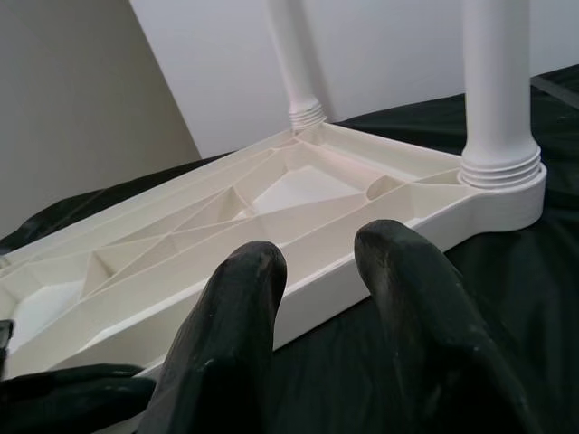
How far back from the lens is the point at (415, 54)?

Approximately 496 mm.

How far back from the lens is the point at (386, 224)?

Approximately 97 mm.

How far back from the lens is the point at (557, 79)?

Approximately 455 mm.

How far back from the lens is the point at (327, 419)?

Approximately 174 mm.

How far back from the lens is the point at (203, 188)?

Approximately 472 mm.

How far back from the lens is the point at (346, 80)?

Approximately 534 mm.

